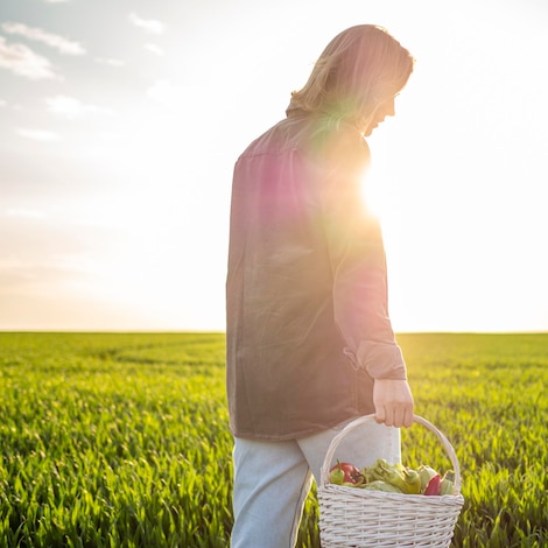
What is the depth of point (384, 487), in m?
2.455
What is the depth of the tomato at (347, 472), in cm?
258.2
